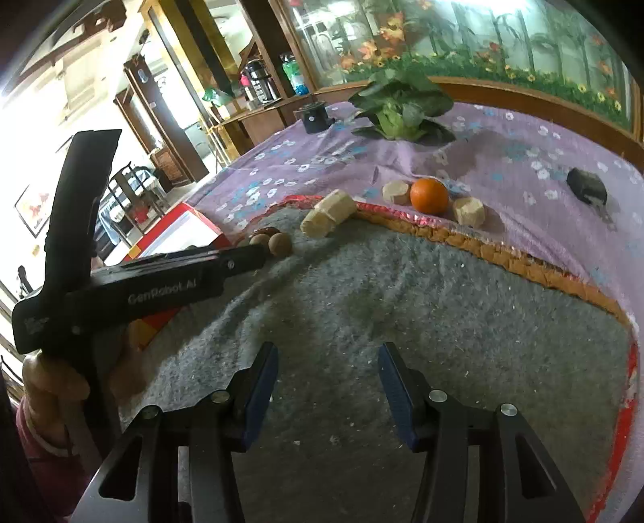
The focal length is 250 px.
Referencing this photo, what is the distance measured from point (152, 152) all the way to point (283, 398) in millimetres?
4899

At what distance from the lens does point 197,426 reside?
0.06 meters

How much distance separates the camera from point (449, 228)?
175mm

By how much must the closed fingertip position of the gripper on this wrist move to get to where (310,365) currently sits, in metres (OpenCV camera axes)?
(-0.010, 0.014, 0.023)

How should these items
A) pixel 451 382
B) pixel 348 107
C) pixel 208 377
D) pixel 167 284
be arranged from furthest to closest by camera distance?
1. pixel 348 107
2. pixel 208 377
3. pixel 451 382
4. pixel 167 284

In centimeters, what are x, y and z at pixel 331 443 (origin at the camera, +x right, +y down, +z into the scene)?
(0.4, 8.7, 11.8)

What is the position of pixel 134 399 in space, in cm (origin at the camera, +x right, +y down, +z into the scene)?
(-18.7, 11.1, 17.2)

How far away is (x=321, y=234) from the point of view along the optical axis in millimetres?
209

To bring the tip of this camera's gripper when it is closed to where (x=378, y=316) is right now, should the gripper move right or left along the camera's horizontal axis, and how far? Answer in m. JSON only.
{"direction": "right", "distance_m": 0.034}

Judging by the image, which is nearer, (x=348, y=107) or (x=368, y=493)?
(x=368, y=493)

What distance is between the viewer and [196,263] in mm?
102

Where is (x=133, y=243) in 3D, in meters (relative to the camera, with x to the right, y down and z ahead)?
(-2.705, -0.597, 2.711)

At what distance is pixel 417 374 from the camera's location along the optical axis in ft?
0.29

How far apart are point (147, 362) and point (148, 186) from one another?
129.69 inches

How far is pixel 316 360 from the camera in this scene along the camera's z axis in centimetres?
15.4

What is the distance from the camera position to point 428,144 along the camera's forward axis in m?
0.29

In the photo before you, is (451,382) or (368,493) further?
(451,382)

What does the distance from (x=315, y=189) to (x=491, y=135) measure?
300 millimetres

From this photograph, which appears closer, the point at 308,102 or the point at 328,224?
the point at 328,224

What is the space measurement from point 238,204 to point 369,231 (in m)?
0.23

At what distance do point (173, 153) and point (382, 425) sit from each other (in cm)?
413.1

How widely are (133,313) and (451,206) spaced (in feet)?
0.77

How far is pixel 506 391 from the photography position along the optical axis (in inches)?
4.01

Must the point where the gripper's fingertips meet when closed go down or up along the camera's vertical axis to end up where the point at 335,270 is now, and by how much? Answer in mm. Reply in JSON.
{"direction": "up", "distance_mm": 49}

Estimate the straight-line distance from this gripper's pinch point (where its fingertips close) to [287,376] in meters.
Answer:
0.04

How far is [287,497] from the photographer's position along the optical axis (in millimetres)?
102

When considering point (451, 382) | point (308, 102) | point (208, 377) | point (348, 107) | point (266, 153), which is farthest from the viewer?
point (308, 102)
